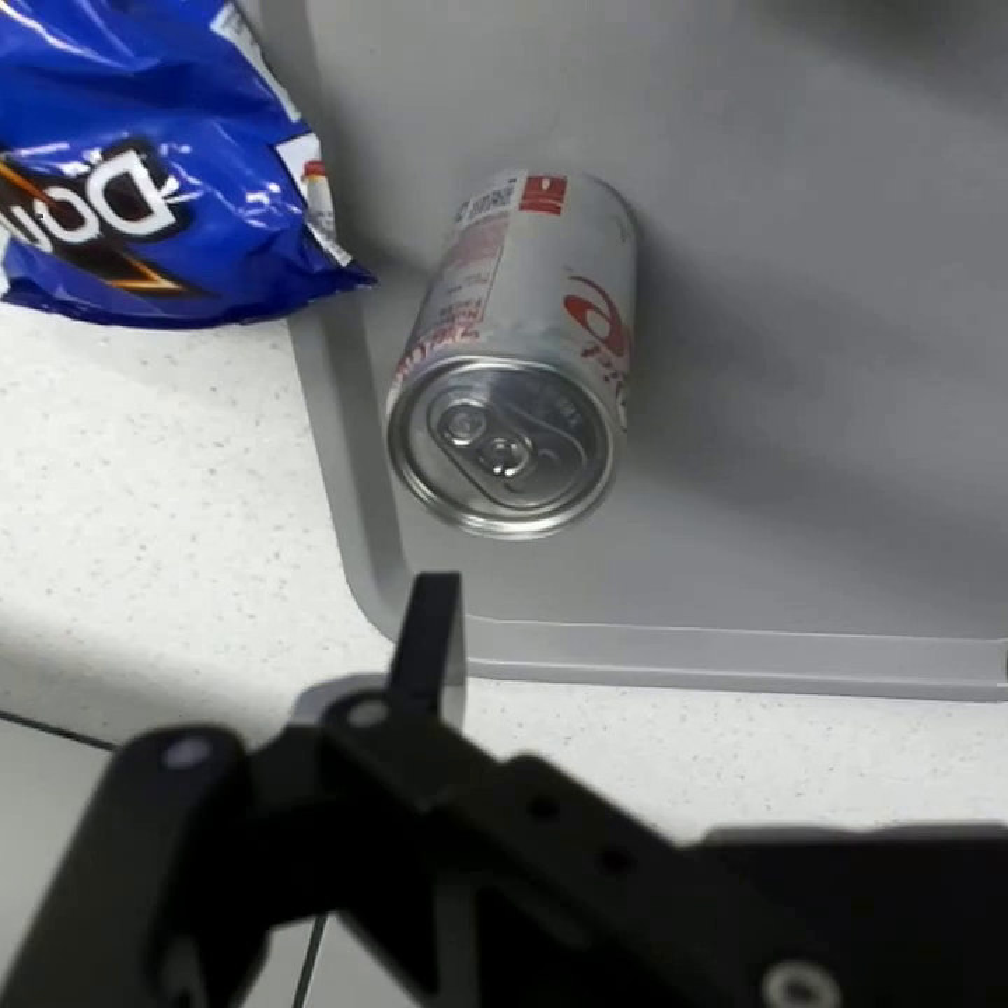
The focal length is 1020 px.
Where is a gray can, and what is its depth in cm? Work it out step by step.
Location: (539, 308)
Edge pixels: (405, 346), (630, 364)
Apparent span = √((630 - 405)² + (364 - 346)²) = 226 px
Real span ≈ 5.3 cm
Depth = focal length × real span / apparent span = 1020 × 5.3 / 226 = 23.9 cm
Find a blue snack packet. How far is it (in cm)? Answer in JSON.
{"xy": [133, 184], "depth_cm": 26.0}
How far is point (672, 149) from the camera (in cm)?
29.3
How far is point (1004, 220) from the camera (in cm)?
29.7
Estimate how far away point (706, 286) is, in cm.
31.9
